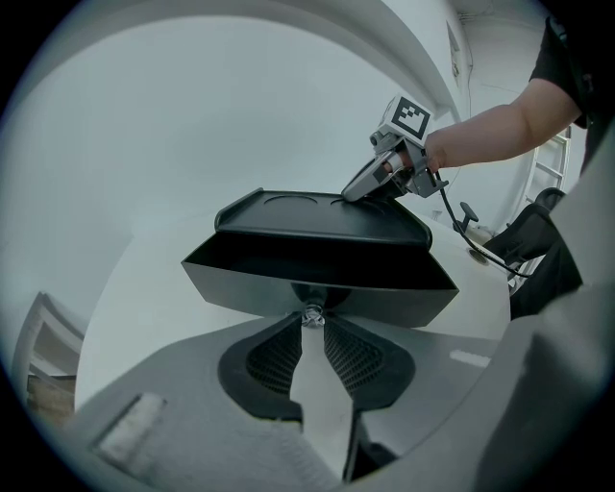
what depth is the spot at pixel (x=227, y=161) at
~31.3 centimetres
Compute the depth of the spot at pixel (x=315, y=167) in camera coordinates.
~44.6 centimetres
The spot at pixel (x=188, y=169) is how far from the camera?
~26.8 centimetres
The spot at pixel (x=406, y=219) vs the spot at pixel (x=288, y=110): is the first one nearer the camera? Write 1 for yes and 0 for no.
1
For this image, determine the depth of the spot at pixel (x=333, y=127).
~39.3 centimetres
